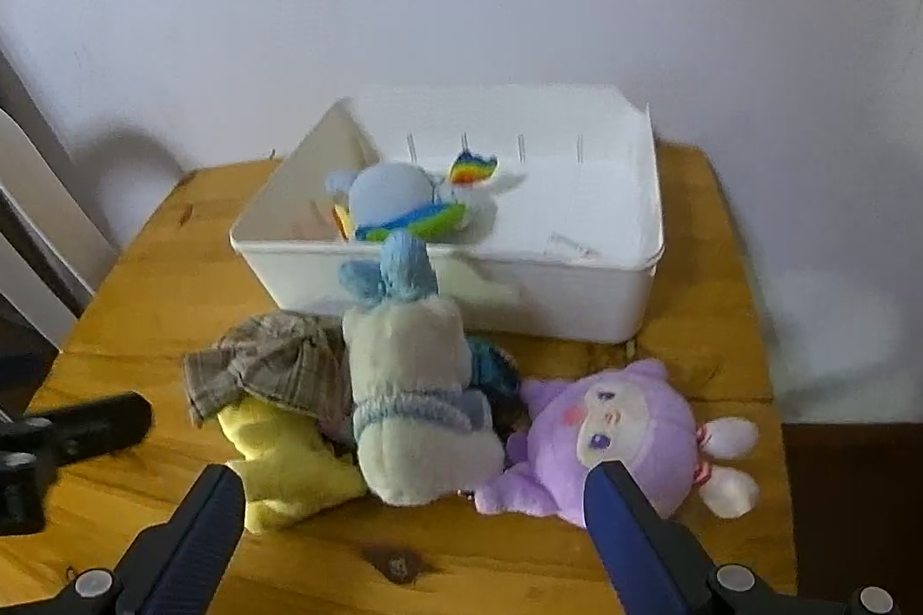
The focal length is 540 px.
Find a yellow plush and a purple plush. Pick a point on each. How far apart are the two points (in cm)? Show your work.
Yellow plush: at (294, 476), depth ~ 29.5 cm
Purple plush: at (627, 417), depth ~ 24.6 cm
Difference in the image plane ~ 17.8 cm
Depth difference = 29.5 - 24.6 = 4.9 cm
Straight-line distance = sqrt(difference in the image plane**2 + depth difference**2) = sqrt(17.8**2 + 4.9**2) = 18.5 cm
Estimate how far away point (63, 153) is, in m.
0.728
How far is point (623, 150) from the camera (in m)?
0.474
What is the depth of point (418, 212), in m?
0.419
